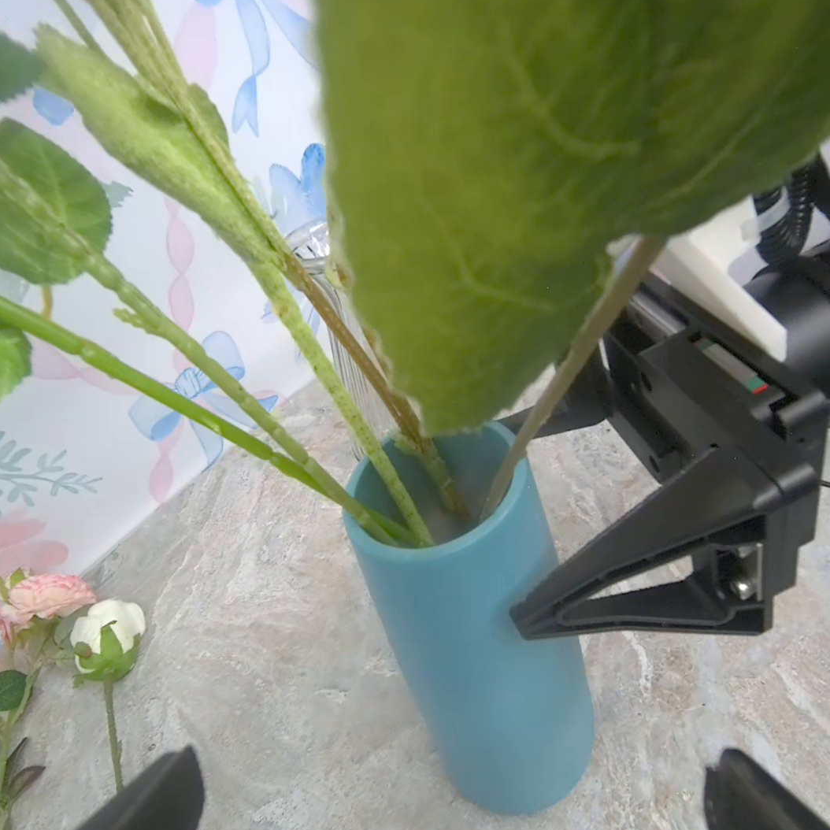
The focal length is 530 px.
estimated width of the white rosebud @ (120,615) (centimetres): 5.1
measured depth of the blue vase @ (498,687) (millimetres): 218
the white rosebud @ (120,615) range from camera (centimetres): 44.0
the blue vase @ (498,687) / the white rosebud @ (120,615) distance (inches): 14.6
